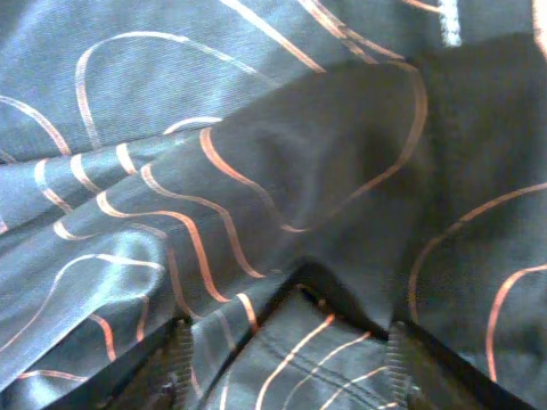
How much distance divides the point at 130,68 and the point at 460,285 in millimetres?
97

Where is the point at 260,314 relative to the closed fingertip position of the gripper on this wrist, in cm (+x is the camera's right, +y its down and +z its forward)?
(-0.7, -0.4, 0.6)

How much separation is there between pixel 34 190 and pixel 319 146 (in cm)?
8.1

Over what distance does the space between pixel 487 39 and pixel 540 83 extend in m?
0.01

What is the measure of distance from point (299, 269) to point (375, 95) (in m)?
0.05

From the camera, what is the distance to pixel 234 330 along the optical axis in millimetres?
103

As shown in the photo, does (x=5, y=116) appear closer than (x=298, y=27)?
No

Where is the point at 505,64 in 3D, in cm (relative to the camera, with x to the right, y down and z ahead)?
(4.8, -2.9, 7.3)

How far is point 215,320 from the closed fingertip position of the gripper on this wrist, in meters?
0.02

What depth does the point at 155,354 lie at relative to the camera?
0.07m

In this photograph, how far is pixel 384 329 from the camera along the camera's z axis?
94mm

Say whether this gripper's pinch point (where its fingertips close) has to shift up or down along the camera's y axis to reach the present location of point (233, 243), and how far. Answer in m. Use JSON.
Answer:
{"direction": "up", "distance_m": 0.025}

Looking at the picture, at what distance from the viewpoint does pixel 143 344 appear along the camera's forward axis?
0.08 meters

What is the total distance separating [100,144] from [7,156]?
3.1cm

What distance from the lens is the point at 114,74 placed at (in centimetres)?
9.3

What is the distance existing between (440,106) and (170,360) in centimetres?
7.9

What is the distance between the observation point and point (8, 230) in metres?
0.11

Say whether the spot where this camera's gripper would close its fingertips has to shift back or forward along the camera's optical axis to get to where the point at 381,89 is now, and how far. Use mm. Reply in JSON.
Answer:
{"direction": "back", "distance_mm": 17}

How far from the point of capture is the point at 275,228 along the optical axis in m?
0.09

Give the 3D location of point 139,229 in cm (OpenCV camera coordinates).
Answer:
(-3.5, 0.7, 10.0)

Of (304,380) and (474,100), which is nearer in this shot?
(474,100)

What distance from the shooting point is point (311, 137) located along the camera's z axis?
3.19 inches

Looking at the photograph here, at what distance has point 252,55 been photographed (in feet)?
0.28

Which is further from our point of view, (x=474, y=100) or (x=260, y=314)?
(x=260, y=314)

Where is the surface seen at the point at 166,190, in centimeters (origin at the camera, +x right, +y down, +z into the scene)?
(-2.6, -0.4, 9.3)
